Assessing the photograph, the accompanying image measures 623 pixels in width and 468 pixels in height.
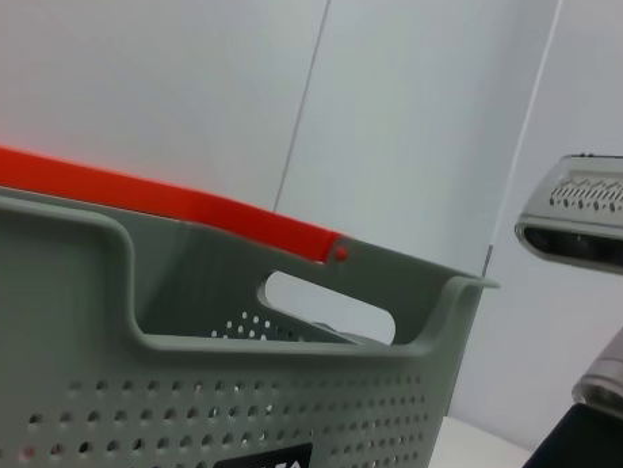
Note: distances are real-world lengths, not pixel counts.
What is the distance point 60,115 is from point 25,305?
30.4cm

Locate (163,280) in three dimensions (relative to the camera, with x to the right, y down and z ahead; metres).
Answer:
(-0.106, 0.033, 0.584)

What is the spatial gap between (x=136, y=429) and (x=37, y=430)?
0.037m

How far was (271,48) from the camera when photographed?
0.632 m

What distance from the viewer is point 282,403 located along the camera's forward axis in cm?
32.6

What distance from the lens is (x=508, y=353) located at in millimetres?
962

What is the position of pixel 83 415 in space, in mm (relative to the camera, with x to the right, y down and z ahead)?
(-71, 57, 258)

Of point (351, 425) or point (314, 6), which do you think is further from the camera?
point (314, 6)

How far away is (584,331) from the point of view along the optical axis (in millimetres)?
917

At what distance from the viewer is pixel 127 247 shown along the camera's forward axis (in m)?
0.244

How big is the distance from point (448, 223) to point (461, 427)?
0.235m

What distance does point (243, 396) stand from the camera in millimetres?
307

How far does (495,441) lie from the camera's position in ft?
3.055

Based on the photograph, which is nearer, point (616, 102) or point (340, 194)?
point (340, 194)

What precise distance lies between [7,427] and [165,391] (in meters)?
0.055

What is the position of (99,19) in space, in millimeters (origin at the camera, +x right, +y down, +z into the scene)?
(-134, -136, 514)

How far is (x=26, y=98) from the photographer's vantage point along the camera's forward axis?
491 millimetres

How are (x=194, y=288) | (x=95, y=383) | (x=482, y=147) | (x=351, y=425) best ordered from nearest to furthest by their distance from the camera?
1. (x=95, y=383)
2. (x=351, y=425)
3. (x=194, y=288)
4. (x=482, y=147)

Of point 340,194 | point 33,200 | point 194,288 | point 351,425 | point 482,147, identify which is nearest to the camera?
point 351,425

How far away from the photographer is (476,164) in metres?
0.907

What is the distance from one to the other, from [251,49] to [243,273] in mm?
171

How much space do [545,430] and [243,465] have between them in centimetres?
68.7

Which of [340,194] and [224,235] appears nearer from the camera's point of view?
[224,235]
